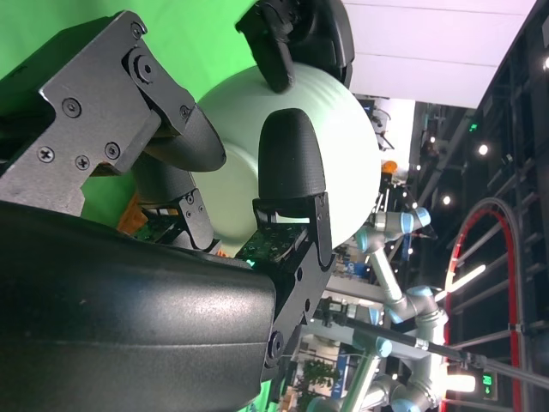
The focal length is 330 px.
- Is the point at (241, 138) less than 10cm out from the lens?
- No.
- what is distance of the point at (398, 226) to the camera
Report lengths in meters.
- Approximately 1.387m.
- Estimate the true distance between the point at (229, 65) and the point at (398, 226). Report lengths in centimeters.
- approx 99.0cm
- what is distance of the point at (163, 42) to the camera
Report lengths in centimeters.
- I'd estimate 45.3cm.
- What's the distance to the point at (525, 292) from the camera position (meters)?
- Estimated at 3.459m.
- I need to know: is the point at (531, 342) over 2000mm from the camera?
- Yes.
